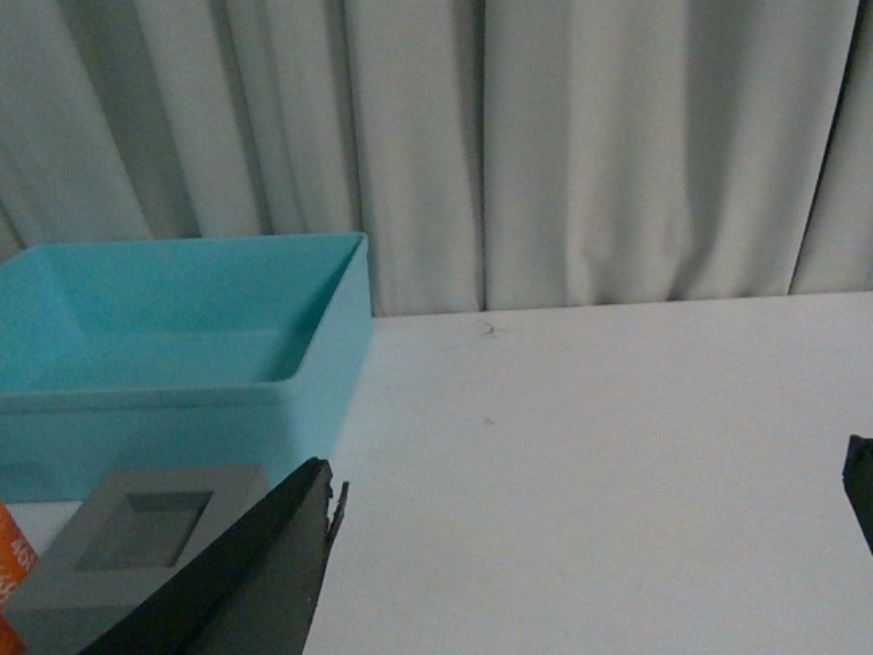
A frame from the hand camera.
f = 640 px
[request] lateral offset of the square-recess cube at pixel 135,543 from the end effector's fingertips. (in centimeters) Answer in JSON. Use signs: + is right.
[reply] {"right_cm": -21.0}
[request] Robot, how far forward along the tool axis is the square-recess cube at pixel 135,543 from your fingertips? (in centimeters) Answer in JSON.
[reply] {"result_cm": 15.7}
